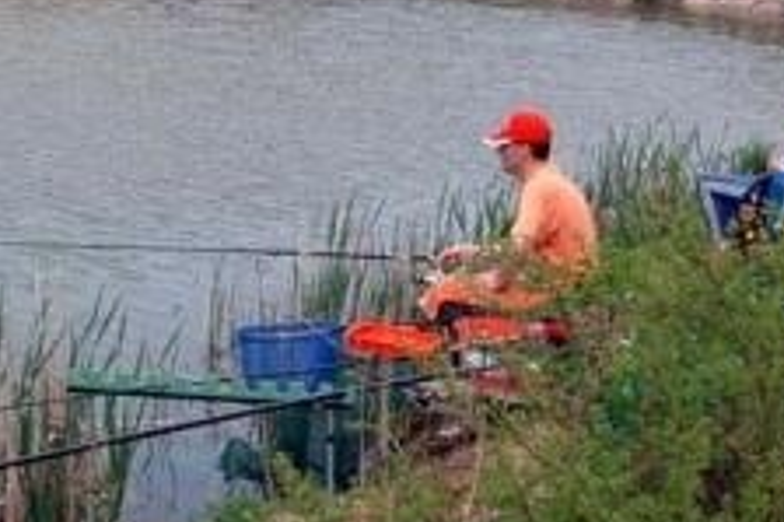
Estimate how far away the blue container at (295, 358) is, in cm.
911.7
